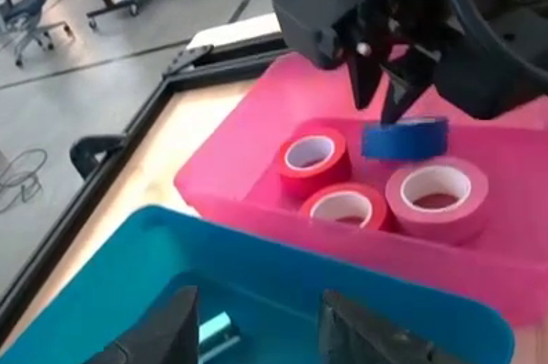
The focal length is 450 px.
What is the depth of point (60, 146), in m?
2.859
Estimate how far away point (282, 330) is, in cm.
29.5
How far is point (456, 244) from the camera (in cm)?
28.3
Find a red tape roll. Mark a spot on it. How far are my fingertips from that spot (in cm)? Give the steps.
Where the fingertips would meet: at (259, 307), depth ≈ 11.0 cm
Red tape roll: at (322, 144), depth ≈ 37.7 cm
Ahead = object depth - fingertip depth = 37.7 - 11.0 = 26.7 cm
Right of the fingertips ≈ 7.8 cm
Down from the fingertips ≈ -9.1 cm
Total distance = √(ahead² + right² + down²) = √(26.7² + 7.8² + (-9.1)²) = 29.3 cm
